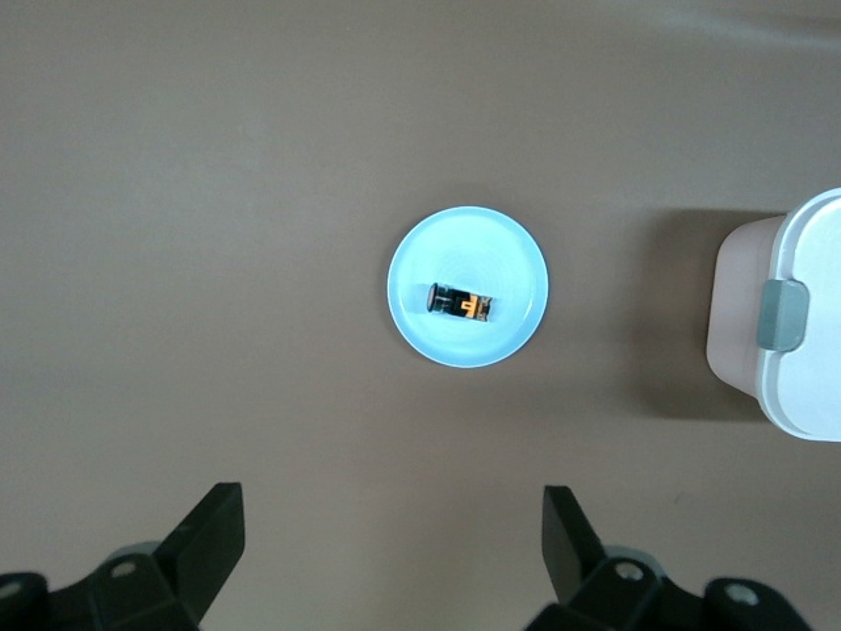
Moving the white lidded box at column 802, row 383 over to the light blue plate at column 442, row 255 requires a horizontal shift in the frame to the left.
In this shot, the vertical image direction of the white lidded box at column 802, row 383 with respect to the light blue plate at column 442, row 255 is down.
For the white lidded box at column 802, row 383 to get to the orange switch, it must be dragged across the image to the left.
